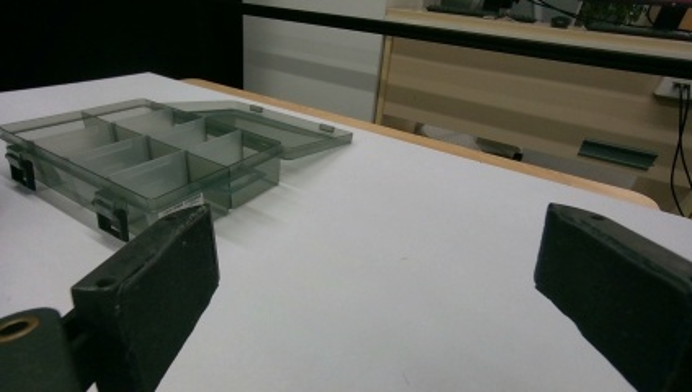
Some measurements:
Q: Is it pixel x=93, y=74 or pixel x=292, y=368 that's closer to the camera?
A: pixel x=292, y=368
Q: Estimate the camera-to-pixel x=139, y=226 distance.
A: around 240 mm
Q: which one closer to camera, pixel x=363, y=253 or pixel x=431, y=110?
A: pixel x=363, y=253
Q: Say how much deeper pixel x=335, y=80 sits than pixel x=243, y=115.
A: around 1042 mm
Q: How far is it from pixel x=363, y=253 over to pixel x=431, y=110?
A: around 1110 mm
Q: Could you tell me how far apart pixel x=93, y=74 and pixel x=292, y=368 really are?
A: around 1161 mm
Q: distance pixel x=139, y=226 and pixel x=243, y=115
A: around 257 mm
